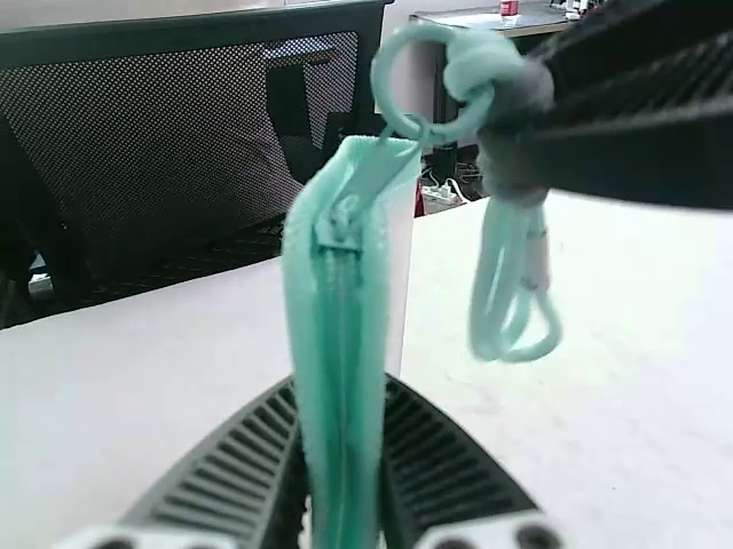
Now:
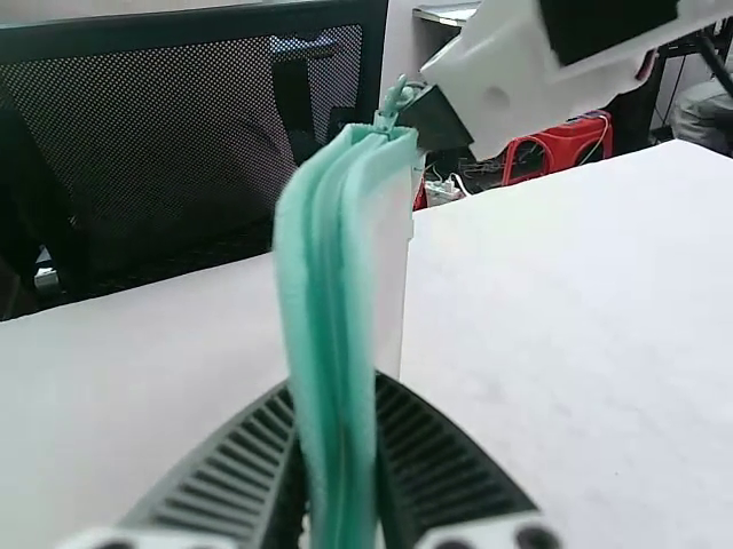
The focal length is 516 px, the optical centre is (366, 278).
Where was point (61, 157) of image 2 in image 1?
[54, 163]
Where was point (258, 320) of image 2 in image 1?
[254, 330]
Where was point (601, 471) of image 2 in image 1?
[600, 485]
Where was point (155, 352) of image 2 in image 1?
[150, 363]
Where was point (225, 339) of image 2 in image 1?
[221, 349]
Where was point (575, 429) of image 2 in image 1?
[573, 441]
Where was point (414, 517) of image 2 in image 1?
on the gripper
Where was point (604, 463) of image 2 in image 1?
[602, 476]
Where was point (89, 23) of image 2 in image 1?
[84, 29]
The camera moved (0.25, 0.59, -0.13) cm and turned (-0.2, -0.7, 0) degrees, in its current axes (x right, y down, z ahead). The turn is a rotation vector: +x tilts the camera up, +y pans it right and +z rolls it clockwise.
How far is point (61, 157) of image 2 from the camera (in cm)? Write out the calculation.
Match in image 1: (54, 163)
Lens distortion: small
Corrected for the turn = (54, 163) rotated by (0.2, 0.7, 0) degrees = (62, 162)
Disparity in y = 162 - 157 = 5 px, too small to triangulate
Depth by eye ≈ 60.9 cm
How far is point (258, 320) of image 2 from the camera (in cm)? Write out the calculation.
Match in image 1: (254, 330)
Lens distortion: small
Corrected for the turn = (254, 330) rotated by (0.2, 0.7, 0) degrees = (261, 328)
Disparity in y = 328 - 320 = 8 px, too small to triangulate
Depth by eye ≈ 40.7 cm
